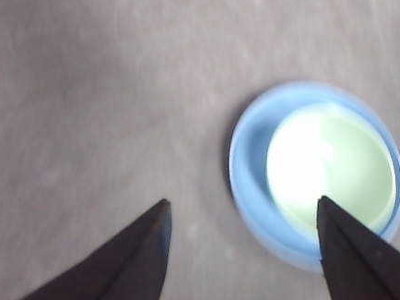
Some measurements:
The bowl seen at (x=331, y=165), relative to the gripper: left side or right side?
right
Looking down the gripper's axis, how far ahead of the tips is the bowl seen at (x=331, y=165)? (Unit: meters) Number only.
0.325
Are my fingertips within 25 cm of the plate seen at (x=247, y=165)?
no
